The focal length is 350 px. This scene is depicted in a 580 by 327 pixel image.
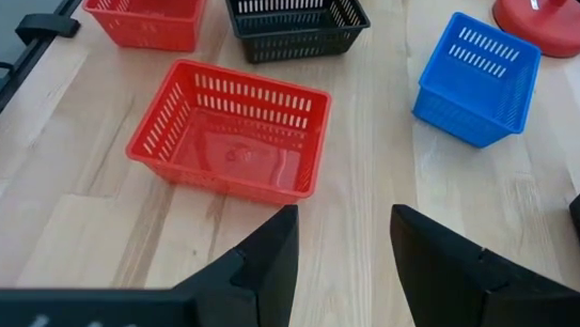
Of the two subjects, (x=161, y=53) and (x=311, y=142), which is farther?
(x=161, y=53)

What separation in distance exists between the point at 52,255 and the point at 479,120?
1.332 ft

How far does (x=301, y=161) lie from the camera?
345 millimetres

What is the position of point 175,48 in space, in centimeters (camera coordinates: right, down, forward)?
(-13.2, -13.4, 40.7)

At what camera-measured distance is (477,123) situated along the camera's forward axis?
0.34m

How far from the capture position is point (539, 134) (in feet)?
1.31

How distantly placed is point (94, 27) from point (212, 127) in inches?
8.27

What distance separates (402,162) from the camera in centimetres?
36.1

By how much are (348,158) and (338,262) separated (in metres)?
0.11

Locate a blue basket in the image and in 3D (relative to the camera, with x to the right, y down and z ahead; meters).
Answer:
[475, 77], at (0.245, -0.113, 0.437)

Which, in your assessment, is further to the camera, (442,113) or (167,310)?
(442,113)

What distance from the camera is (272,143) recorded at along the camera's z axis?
35.8 cm

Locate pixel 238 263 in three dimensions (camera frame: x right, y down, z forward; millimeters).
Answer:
(-10, 19, 67)

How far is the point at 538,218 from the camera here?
13.38 inches

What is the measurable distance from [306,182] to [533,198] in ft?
0.83

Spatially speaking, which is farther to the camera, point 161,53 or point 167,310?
point 161,53

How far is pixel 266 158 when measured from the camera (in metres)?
0.35

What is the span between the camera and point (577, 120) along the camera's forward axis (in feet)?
1.36
